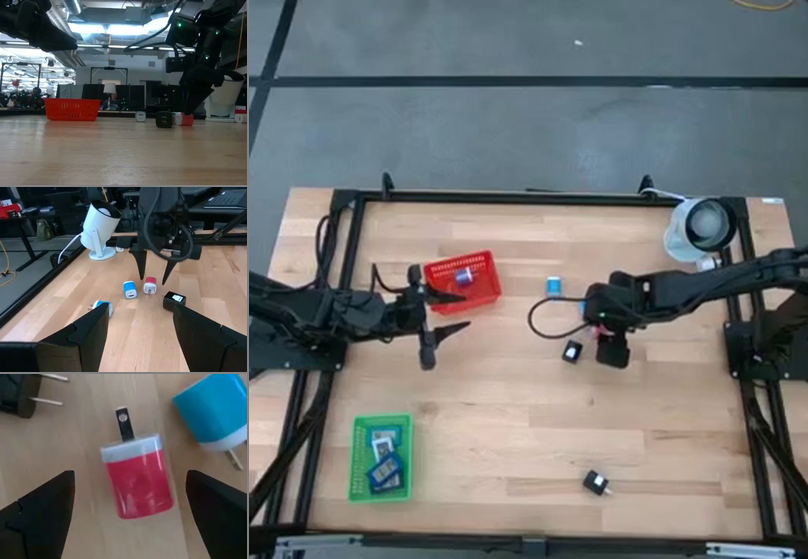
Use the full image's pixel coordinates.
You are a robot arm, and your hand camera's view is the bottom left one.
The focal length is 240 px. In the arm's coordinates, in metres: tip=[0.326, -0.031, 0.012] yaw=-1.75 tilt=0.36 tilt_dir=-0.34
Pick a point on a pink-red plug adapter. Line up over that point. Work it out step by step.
Pink-red plug adapter: at (137, 474)
Spot straight below the gripper: (134, 480)
Gap right in the image ≈ 0.000 m
Gap up in the image ≈ 0.003 m
Image right, in the arm's axes = (cos(yaw), sin(yaw)) = (cos(-1.75), sin(-1.75)) = (-0.178, -0.984)
Image up, in the arm's axes = (-sin(yaw), cos(yaw)) = (0.984, -0.178)
Move = gap right · image right + gap up · image up = 0.000 · (-0.178, -0.984) + 0.003 · (0.984, -0.178) = (0.003, -0.001) m
Goal = tip + move = (0.326, -0.031) + (0.003, -0.001) = (0.329, -0.032) m
Length of the move = √(0.003² + (-0.001)²) = 0.003 m
Lined up to begin with (within 0.02 m)? 0.003 < 0.02, so yes
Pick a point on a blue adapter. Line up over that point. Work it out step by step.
Blue adapter: at (220, 408)
Spot straight below the gripper: (134, 480)
Gap right in the image ≈ 0.040 m
Gap up in the image ≈ 0.034 m
Image right, in the arm's axes = (cos(yaw), sin(yaw)) = (cos(-1.75), sin(-1.75)) = (-0.178, -0.984)
Image up, in the arm's axes = (-sin(yaw), cos(yaw)) = (0.984, -0.178)
Move = gap right · image right + gap up · image up = 0.040 · (-0.178, -0.984) + 0.034 · (0.984, -0.178) = (0.026, -0.045) m
Goal = tip + move = (0.326, -0.031) + (0.026, -0.045) = (0.352, -0.076) m
Length of the move = √(0.026² + (-0.045)²) = 0.052 m
Lined up to begin with (within 0.02 m)? 0.052 ≥ 0.02, so no
